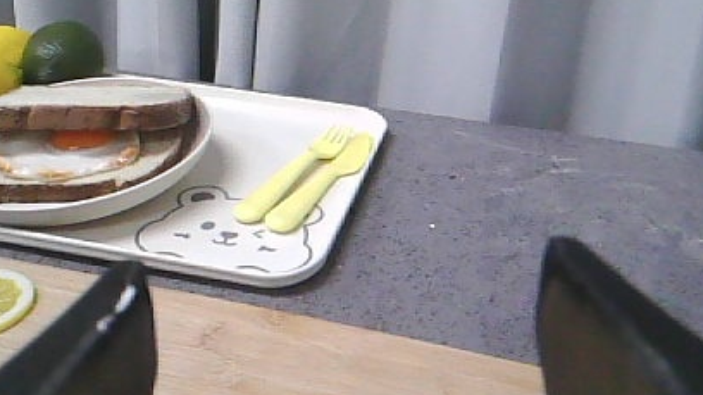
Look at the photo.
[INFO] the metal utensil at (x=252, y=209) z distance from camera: 572 mm.
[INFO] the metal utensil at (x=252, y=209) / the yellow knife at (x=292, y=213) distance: 27 mm.
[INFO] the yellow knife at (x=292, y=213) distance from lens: 572 mm.
